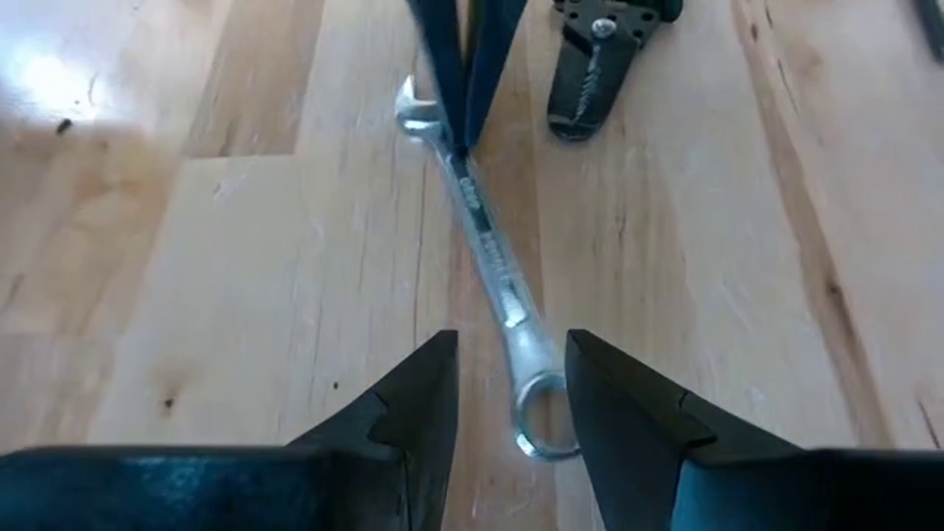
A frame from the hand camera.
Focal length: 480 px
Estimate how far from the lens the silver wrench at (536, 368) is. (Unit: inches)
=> Somewhere near 5.3 inches.
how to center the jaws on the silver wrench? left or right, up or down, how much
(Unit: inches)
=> Jog 0.3 inches to the right and 0.7 inches down.
